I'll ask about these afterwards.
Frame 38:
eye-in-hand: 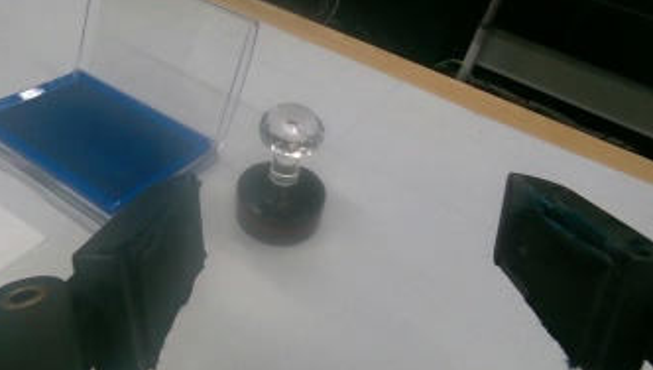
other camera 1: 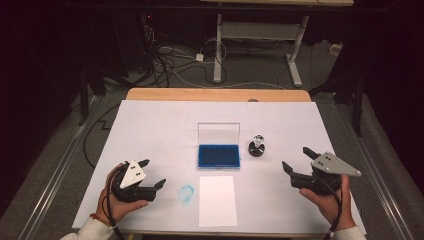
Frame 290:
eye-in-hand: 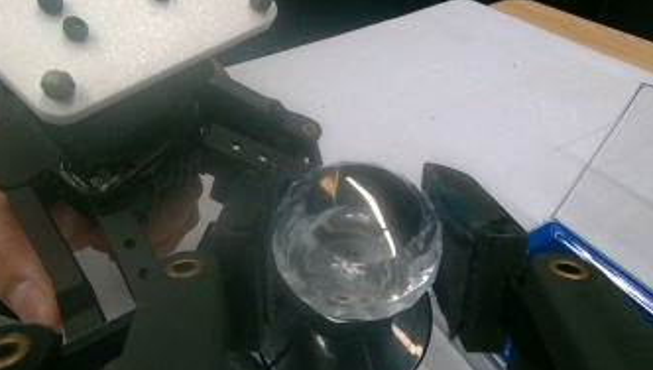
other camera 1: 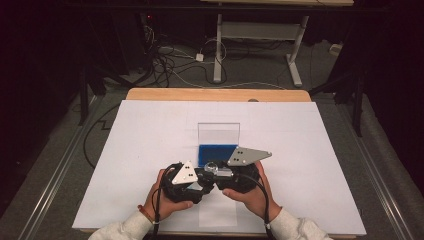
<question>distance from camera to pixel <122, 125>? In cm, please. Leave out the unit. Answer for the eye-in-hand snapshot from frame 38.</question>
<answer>28.3</answer>
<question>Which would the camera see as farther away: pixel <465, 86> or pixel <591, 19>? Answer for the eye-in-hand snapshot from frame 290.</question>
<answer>pixel <591, 19></answer>
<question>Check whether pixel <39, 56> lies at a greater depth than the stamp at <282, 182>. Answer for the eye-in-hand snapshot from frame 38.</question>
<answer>Yes</answer>
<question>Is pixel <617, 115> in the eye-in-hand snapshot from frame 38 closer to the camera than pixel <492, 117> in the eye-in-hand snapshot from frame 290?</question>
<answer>No</answer>
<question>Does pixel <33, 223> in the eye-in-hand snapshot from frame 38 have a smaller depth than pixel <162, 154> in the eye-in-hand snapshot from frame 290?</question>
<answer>No</answer>
